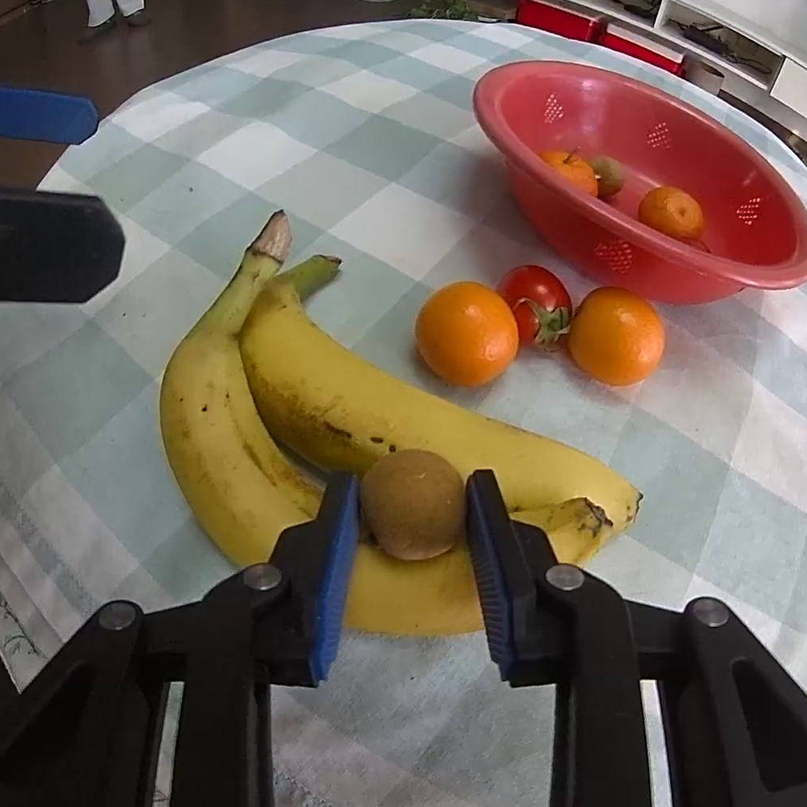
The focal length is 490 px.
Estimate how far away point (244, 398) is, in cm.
14.3
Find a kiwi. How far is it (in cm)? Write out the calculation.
Pixel: (409, 494)
Edges: (412, 449), (412, 559)
Apparent size = 559 - 449 = 110 px
Physical size ≈ 2.7 cm
Distance = focal length · physical size / apparent size = 490 · 2.7 / 110 = 12.0 cm
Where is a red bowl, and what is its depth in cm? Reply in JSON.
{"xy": [534, 106], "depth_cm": 25.6}
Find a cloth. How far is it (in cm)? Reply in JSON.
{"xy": [788, 450], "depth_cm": 17.7}
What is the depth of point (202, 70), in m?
0.34
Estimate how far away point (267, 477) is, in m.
0.13
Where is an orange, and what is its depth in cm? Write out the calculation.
Pixel: (468, 331)
Edges: (429, 296), (503, 370)
Apparent size = √((503 - 429)² + (370 - 296)²) = 105 px
Physical size ≈ 3.7 cm
Distance = focal length · physical size / apparent size = 490 · 3.7 / 105 = 17.3 cm
